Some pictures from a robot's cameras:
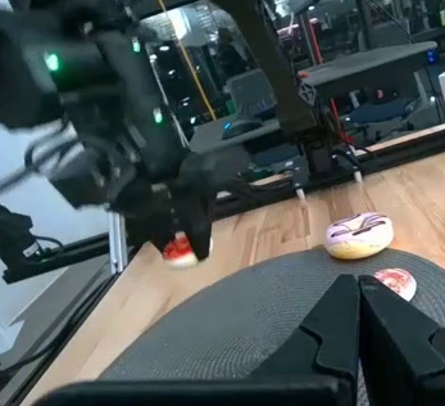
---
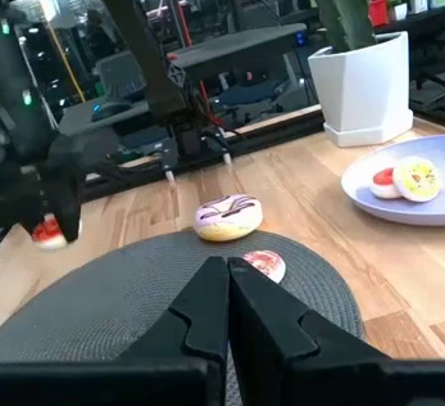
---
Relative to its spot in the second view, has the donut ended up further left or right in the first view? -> Right
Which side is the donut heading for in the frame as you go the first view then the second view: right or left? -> Left
